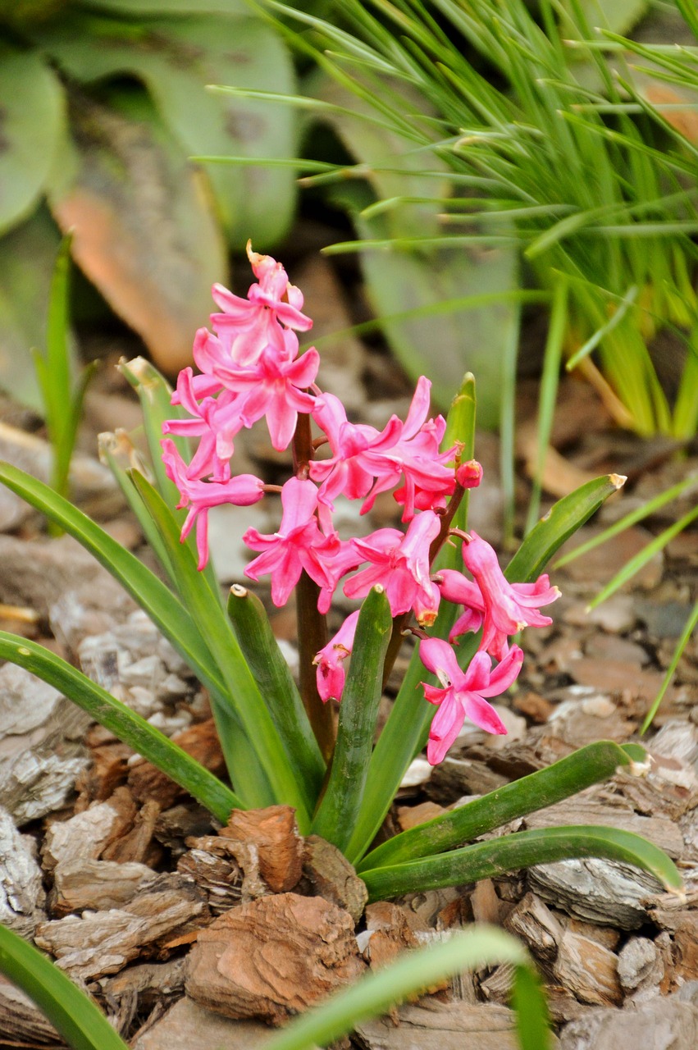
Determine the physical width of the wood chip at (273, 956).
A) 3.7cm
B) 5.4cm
A)
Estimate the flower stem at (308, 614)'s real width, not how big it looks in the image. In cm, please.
0.8cm
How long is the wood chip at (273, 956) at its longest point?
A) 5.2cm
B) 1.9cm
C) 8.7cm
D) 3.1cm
A)
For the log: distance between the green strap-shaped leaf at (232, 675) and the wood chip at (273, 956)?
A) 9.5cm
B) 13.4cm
A)
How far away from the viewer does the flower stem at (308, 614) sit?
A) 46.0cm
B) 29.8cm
A)
